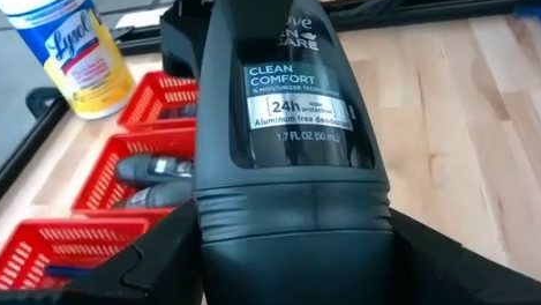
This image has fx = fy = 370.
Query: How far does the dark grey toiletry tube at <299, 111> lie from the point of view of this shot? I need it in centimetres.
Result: 8.3 centimetres.
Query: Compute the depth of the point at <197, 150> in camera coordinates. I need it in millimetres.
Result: It's roughly 86 millimetres from the lens.
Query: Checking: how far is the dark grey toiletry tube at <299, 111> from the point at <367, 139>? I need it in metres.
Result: Roughly 0.017 metres in a straight line.
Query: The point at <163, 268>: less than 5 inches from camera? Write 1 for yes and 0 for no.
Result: 1
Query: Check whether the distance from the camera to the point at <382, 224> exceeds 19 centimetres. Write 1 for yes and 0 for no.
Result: 0
